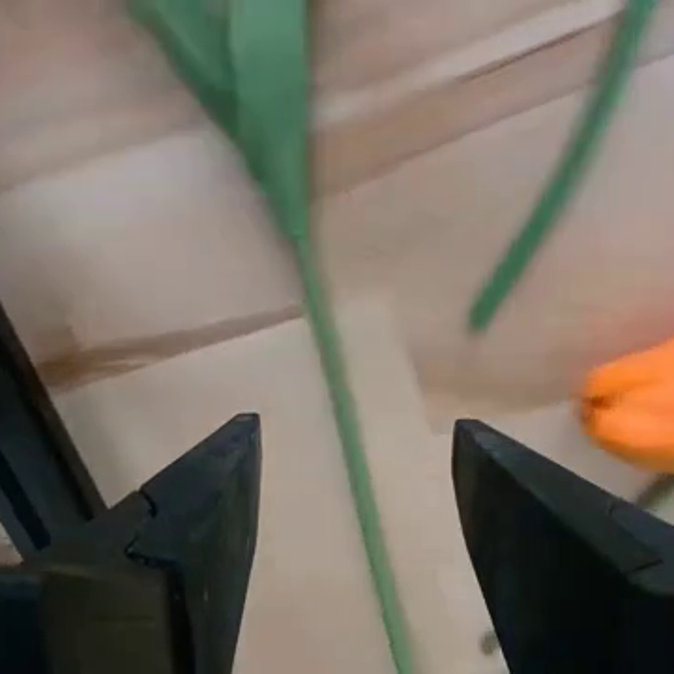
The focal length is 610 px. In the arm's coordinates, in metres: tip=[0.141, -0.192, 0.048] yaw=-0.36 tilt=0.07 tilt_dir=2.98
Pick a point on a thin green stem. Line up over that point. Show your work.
Thin green stem: at (343, 422)
Where the gripper would land: (361, 340)
Gap right in the image: about -0.005 m
Gap up in the image: about -0.024 m
Image right, in the arm's axes = (cos(yaw), sin(yaw)) = (cos(-0.36), sin(-0.36)) = (0.936, -0.352)
Image up, in the arm's axes = (-sin(yaw), cos(yaw)) = (0.352, 0.936)
Move = gap right * image right + gap up * image up = -0.005 * (0.936, -0.352) + (-0.024) * (0.352, 0.936) = (-0.013, -0.021) m
New position = tip + move = (0.141, -0.192) + (-0.013, -0.021) = (0.128, -0.213) m
Length of the move = sqrt((-0.013)^2 + (-0.021)^2) = 0.025 m
Lined up already (within 0.02 m)? 0.025 >= 0.02, so no
